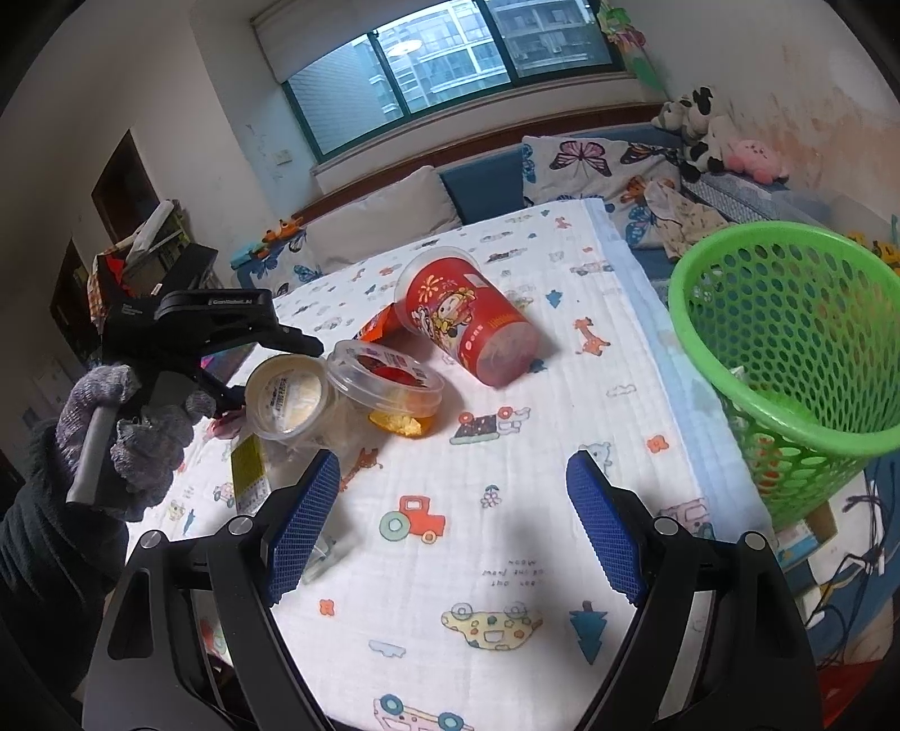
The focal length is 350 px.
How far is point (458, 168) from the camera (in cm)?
118.7
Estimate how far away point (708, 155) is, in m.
0.764
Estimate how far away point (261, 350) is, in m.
0.546
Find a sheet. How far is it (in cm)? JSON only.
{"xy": [485, 618], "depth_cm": 13.9}
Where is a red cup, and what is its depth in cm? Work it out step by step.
Position in the image: (445, 300)
Opposite edges: (438, 346), (496, 288)
Size in the image = √((496 - 438)² + (346 - 288)²) = 82 px
True size ≈ 6.2 cm
Distance from the camera = focal length × true size / size in the image = 350 × 6.2 / 82 = 26.5 cm
